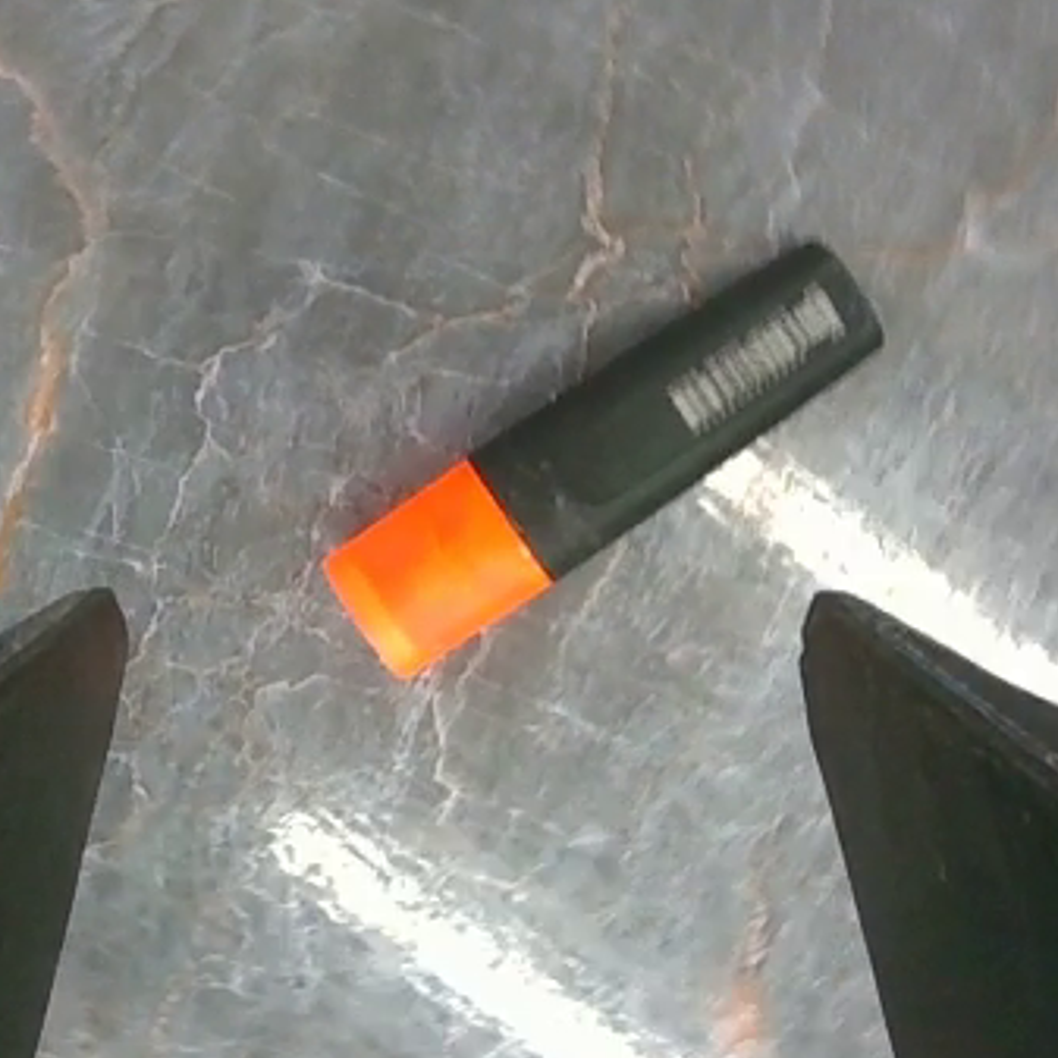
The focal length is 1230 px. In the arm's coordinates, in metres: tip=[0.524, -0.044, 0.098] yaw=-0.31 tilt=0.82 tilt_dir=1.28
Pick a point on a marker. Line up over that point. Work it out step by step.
Marker: pixel (594, 463)
Spot straight below the gripper: (469, 555)
Gap right in the image ≈ 0.022 m
Gap up in the image ≈ 0.016 m
Image right, in the arm's axes = (cos(yaw), sin(yaw)) = (cos(-0.31), sin(-0.31)) = (0.952, -0.305)
Image up, in the arm's axes = (-sin(yaw), cos(yaw)) = (0.305, 0.952)
Move = gap right * image right + gap up * image up = 0.022 * (0.952, -0.305) + 0.016 * (0.305, 0.952) = (0.026, 0.009) m
Target = tip + move = (0.524, -0.044) + (0.026, 0.009) = (0.550, -0.035) m
Distance to move = sqrt(0.026^2 + 0.009^2) = 0.028 m
Lined up before moving (within 0.02 m)? 0.028 >= 0.02, so no
